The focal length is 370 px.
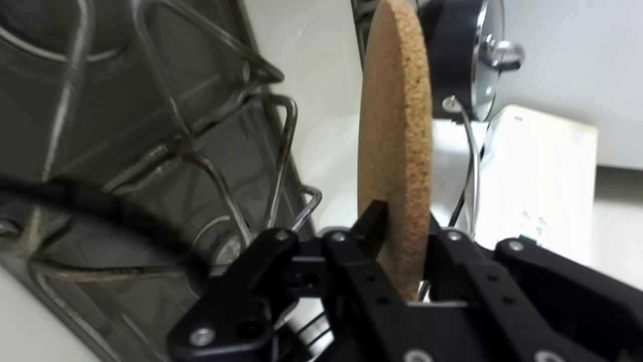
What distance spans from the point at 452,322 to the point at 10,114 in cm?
21.9

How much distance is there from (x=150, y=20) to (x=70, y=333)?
199mm

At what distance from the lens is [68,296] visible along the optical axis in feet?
0.722

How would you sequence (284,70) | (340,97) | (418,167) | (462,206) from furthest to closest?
(462,206)
(340,97)
(284,70)
(418,167)

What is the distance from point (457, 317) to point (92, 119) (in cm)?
21.9

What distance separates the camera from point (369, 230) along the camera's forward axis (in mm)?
133

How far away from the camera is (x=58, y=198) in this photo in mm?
206

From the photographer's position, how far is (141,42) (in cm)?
22.7

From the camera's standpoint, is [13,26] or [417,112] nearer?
[417,112]

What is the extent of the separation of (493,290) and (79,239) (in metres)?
0.228

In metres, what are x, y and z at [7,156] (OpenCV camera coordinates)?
(-0.159, -0.013, 0.185)

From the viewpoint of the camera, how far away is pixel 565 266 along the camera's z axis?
4.28 inches

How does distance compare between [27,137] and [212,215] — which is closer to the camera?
[27,137]

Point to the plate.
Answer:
(394, 115)

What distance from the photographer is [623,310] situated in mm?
92

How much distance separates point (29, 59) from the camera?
0.185 metres

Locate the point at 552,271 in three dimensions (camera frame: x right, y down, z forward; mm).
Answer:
(66, 26, 106)

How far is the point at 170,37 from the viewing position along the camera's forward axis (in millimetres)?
247
